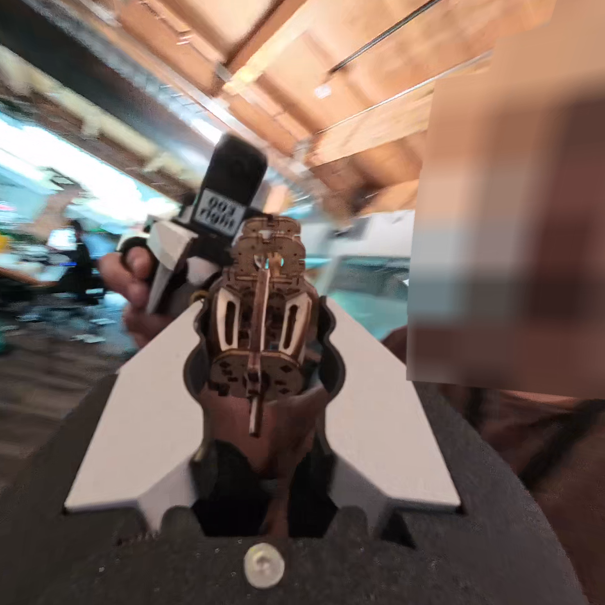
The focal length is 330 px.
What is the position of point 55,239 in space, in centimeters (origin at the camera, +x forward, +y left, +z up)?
(210.0, 166.7, 41.5)

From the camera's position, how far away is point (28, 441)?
1.35 meters

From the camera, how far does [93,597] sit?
39 mm

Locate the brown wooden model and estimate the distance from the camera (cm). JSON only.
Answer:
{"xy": [260, 326], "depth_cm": 11.0}

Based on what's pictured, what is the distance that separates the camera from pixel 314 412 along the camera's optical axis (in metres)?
0.41

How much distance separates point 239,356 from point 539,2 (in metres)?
3.37

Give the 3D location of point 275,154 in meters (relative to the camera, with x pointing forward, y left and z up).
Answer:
(4.371, 0.381, 1.832)

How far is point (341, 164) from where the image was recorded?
4.66 m

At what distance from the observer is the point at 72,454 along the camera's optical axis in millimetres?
62

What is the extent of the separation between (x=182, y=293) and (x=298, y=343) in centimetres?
16.6

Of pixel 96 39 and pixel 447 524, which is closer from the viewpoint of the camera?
pixel 447 524

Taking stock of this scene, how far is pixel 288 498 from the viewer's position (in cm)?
32.0

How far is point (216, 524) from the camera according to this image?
29.9 cm

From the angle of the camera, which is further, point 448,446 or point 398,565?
point 448,446

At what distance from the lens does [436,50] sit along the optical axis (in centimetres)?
298.3

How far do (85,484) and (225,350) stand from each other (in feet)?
0.19

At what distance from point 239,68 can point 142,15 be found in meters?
1.08

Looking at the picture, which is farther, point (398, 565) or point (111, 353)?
point (111, 353)
